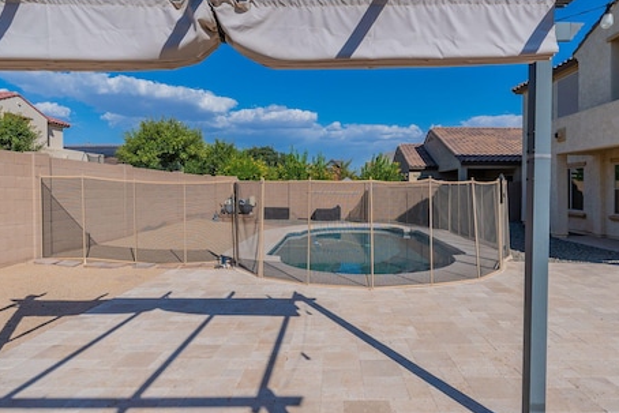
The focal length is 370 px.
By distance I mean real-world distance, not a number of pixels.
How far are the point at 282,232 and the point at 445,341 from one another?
413 inches

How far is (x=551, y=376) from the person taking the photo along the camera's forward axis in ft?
10.9

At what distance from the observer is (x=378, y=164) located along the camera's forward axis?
66.3 feet

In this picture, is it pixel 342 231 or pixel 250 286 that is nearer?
pixel 250 286

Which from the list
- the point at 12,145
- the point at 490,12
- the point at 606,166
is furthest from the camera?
the point at 12,145

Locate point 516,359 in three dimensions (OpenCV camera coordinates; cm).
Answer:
(210, 154, 367)

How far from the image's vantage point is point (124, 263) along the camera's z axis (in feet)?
30.0

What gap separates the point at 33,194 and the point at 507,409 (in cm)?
1054

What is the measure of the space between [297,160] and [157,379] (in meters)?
19.2

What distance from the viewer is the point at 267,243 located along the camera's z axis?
12189 mm

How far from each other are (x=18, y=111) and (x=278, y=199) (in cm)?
1796

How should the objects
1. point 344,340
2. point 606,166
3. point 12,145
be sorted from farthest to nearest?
point 12,145
point 606,166
point 344,340

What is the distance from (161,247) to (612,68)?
13907 mm

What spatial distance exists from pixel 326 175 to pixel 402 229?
9.07 metres

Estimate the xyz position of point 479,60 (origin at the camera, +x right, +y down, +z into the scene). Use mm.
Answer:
(1033, -885, 2158)

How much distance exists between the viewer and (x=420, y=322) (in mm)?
4850

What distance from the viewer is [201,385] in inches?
133

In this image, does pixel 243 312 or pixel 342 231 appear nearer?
pixel 243 312

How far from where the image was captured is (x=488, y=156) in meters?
17.7

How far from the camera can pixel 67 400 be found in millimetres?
3239

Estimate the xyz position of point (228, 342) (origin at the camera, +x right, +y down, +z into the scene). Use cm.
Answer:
(-87, 150, 430)

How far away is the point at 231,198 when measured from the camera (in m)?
13.2

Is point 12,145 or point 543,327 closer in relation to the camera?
point 543,327
